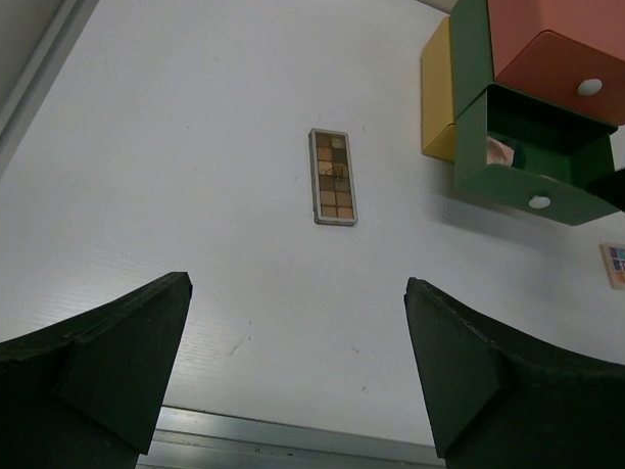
Tell me the distance from the camera to the spot at (421, 51). Maybe 652 mm.
Does the spot at (391, 72) or the spot at (69, 140) sit farther from the camera? The spot at (391, 72) is farther.
More than 900 mm between the camera and the spot at (23, 125)? Answer yes or no. no
distance from camera to the spot at (4, 28)? 429 mm, roughly.
